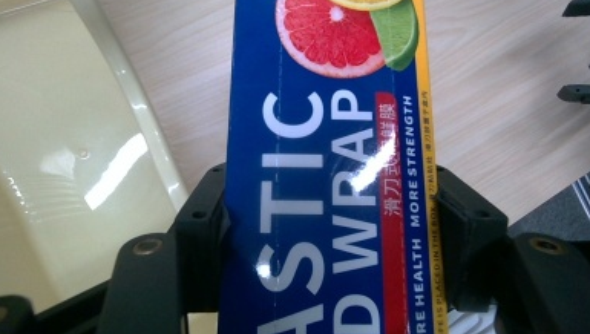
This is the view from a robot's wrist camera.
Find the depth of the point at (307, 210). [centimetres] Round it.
About 8 centimetres.
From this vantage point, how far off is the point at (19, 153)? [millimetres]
About 291 millimetres.
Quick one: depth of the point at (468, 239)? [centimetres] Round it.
About 7 centimetres.
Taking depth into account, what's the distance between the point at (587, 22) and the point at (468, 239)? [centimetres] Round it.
About 56 centimetres.
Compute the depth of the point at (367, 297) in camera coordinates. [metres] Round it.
About 0.08 metres.
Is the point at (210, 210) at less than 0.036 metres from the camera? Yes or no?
No.
